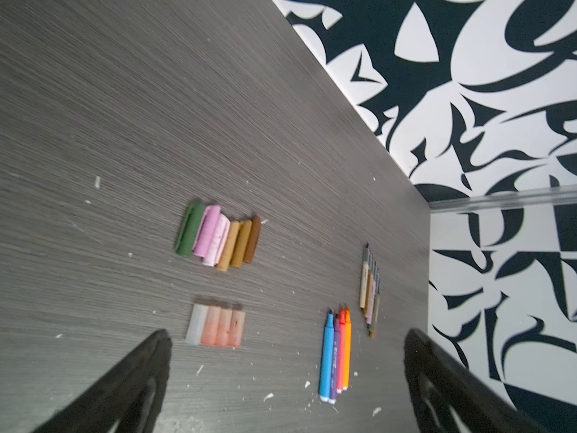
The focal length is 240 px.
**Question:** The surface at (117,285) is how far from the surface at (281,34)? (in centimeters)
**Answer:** It's about 42.0 cm.

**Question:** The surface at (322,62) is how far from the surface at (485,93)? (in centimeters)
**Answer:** It's about 34.2 cm.

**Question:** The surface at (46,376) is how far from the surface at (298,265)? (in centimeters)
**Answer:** It's about 28.6 cm.

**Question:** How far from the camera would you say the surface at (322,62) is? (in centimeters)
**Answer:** I'd say 50.6 cm.

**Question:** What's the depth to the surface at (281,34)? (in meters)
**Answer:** I'd say 0.402 m.

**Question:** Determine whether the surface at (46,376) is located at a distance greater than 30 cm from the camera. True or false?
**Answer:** False.

